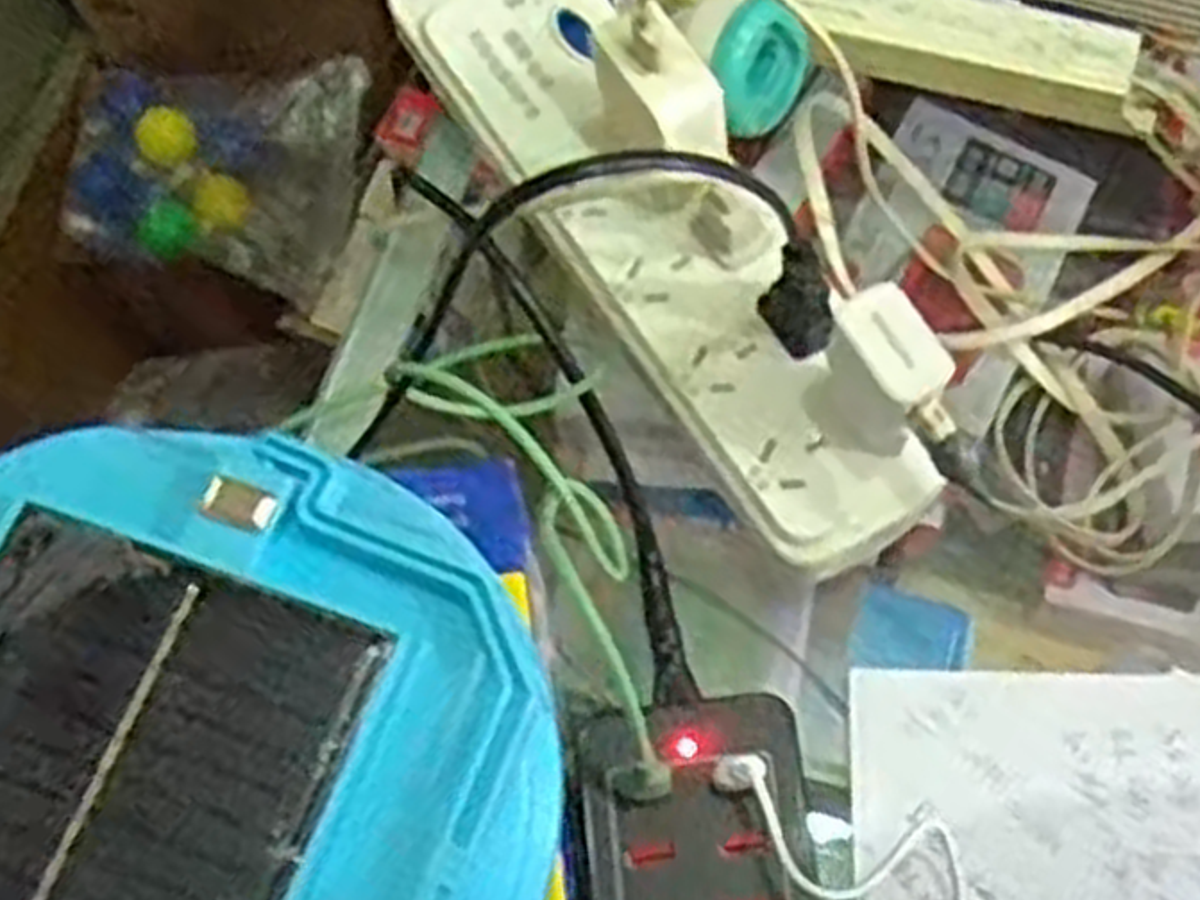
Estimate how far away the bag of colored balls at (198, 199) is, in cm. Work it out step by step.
Opposite edges: (67, 184), (360, 184)
Physical size: about 22.6 cm
Size in pixels = 360 - 67 = 293 px
Focal length: about 1440 px
Depth = focal length * physical size / size in pixels = 1440 * 22.6 / 293 = 111.1 cm
